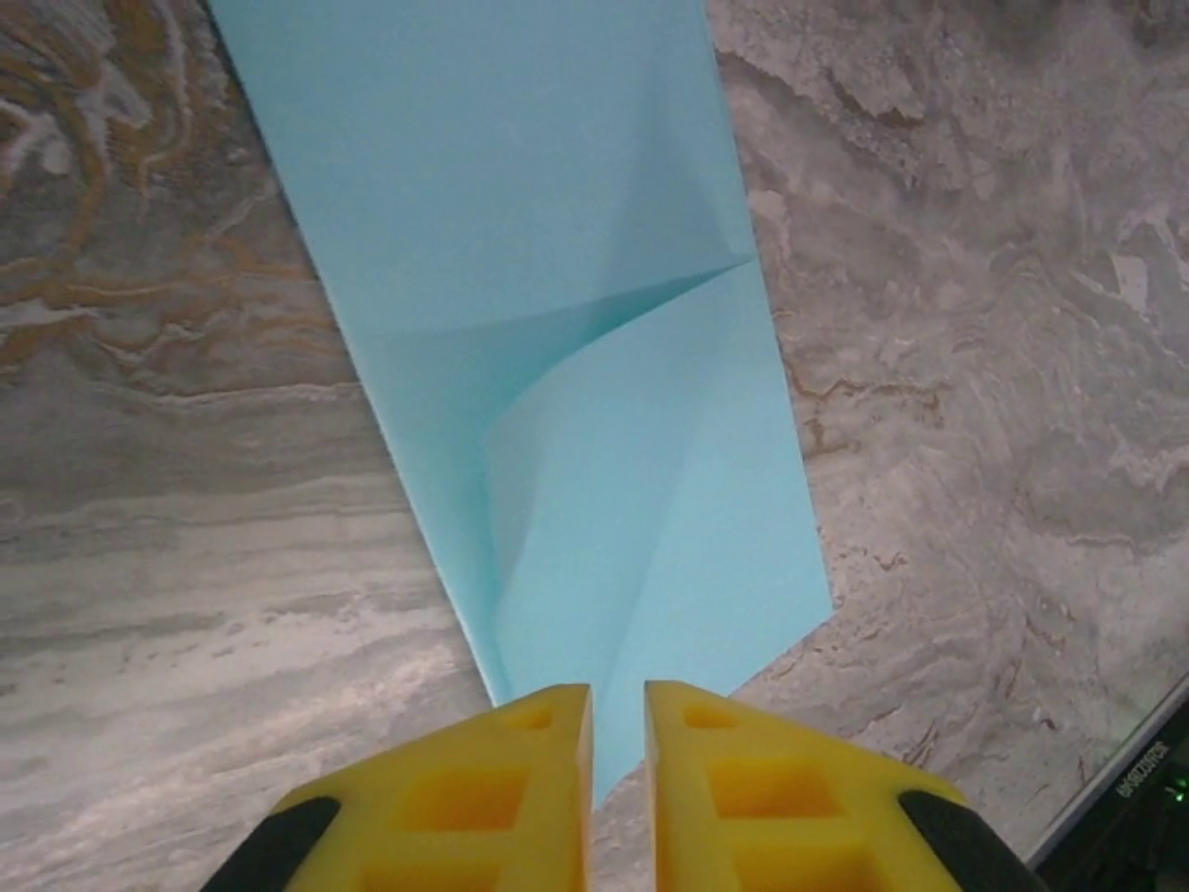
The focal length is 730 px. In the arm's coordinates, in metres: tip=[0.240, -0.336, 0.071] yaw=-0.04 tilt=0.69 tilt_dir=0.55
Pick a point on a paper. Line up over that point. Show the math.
Paper: at (509, 175)
Where the gripper would land: (449, 612)
Error right in the image ≈ 0.013 m
Error up in the image ≈ 0.083 m
Image right, in the arm's axes = (cos(yaw), sin(yaw)) = (cos(-0.04), sin(-0.04)) = (0.999, -0.040)
Image up, in the arm's axes = (-sin(yaw), cos(yaw)) = (0.040, 0.999)
Move = error right * image right + error up * image up = 0.013 * (0.999, -0.040) + 0.083 * (0.040, 0.999) = (0.016, 0.082) m
Goal = tip + move = (0.240, -0.336) + (0.016, 0.082) = (0.256, -0.254) m
Distance to move = sqrt(0.016^2 + 0.082^2) = 0.084 m
Lined up to begin with (within 0.02 m)? 0.084 >= 0.02, so no
